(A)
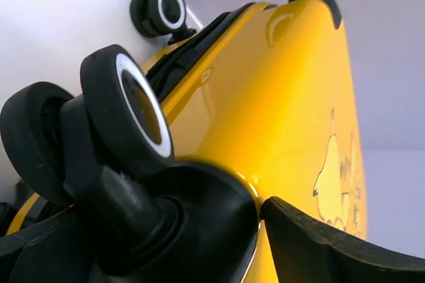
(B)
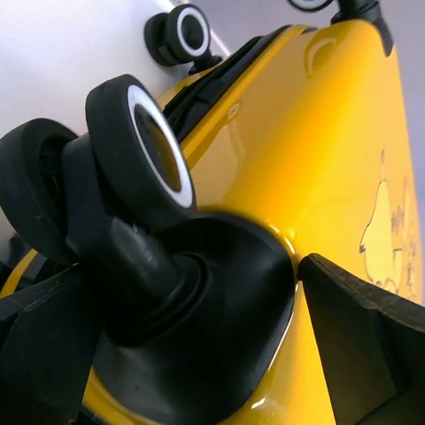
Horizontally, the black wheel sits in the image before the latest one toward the left.
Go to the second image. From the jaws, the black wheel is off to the left as seen in the photo.
